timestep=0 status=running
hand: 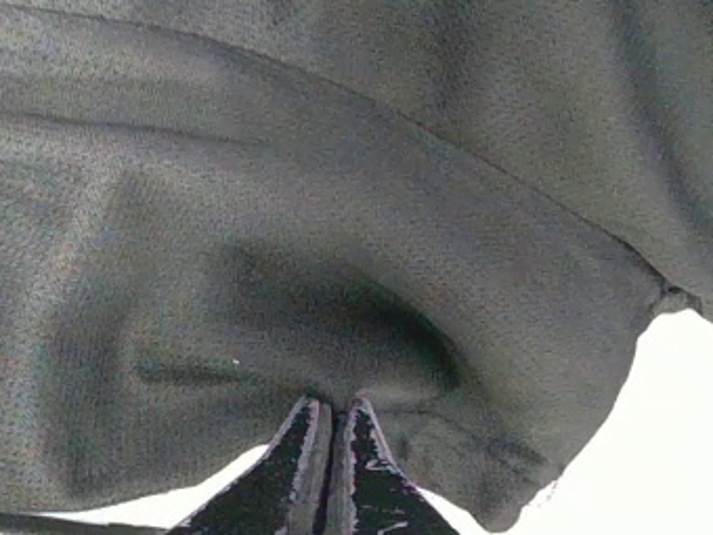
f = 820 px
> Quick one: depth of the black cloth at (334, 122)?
15.0 centimeters
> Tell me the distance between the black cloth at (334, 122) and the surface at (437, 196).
2.4 centimeters
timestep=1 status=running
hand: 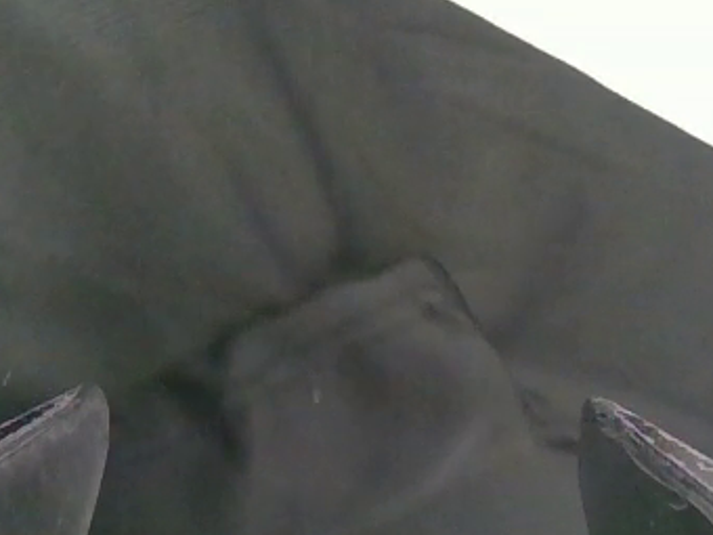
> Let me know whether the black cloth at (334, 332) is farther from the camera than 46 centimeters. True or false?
false
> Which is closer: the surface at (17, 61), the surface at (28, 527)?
the surface at (28, 527)
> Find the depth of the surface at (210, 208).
20.8 centimeters
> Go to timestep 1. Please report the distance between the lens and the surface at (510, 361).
24.7 centimeters
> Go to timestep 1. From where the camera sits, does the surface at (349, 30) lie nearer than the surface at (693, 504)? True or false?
false
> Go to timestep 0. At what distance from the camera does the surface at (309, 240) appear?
15.3 centimeters
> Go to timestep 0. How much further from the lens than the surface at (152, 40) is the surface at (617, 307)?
3.3 centimeters
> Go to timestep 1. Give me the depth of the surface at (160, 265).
20.6 centimeters
